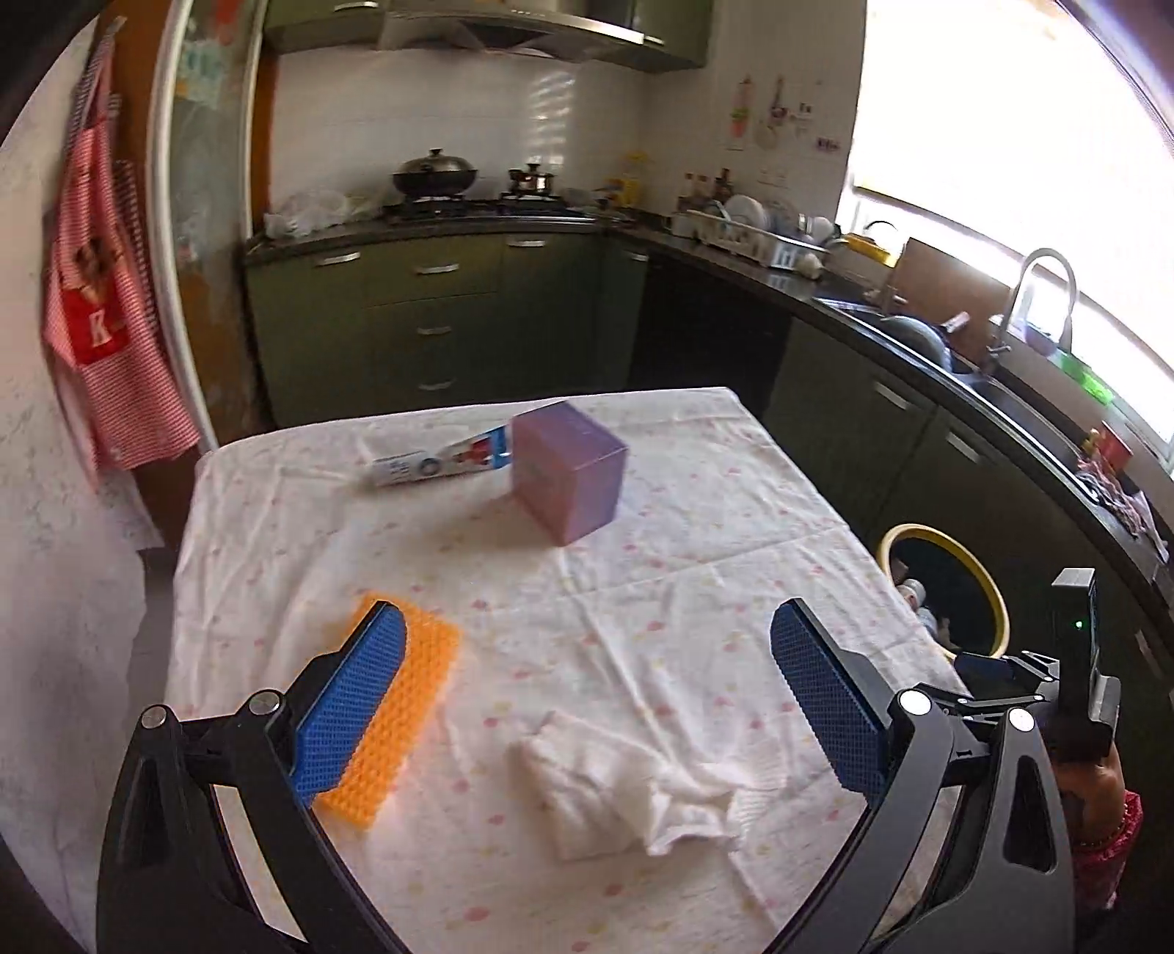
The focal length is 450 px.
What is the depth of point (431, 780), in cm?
19.9
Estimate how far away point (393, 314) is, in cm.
133.5
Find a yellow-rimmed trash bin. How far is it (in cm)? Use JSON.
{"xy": [963, 594], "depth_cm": 45.7}
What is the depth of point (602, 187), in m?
1.840
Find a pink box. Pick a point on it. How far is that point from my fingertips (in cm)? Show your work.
Where the fingertips would meet: at (582, 602), depth ≈ 13.1 cm
Pink box: at (569, 461), depth ≈ 30.7 cm
Ahead = object depth − fingertip depth = 30.7 − 13.1 = 17.6 cm
Right of the fingertips ≈ -0.9 cm
Down from the fingertips ≈ -5.0 cm
Distance = √(ahead² + right² + down²) = √(17.6² + (-0.9)² + (-5.0)²) = 18.3 cm
